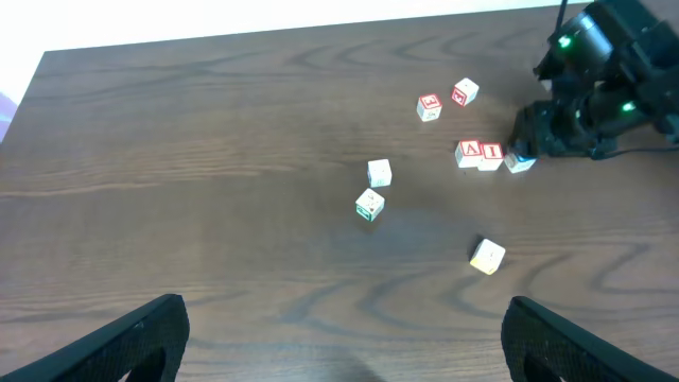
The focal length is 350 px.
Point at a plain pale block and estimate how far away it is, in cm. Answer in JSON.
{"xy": [368, 202], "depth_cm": 48.2}
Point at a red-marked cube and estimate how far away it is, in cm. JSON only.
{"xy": [491, 149], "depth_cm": 51.9}
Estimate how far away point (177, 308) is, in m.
0.093
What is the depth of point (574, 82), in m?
0.373
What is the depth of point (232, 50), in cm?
68.6
